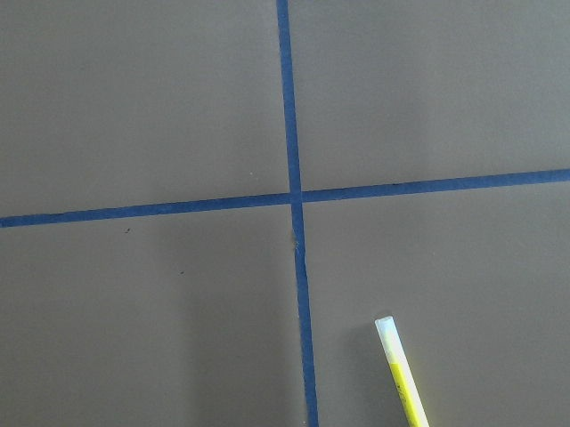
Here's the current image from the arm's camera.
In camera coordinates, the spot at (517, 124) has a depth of 35.1 centimetres.
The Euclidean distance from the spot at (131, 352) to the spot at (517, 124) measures 39.9 centimetres.
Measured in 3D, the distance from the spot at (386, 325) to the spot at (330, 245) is 8.2 centimetres.
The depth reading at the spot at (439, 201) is 35.6 centimetres.
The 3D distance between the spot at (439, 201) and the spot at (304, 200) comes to 11.7 centimetres.
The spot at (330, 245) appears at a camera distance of 36.5 centimetres.
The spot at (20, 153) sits 39.6 centimetres from the camera.
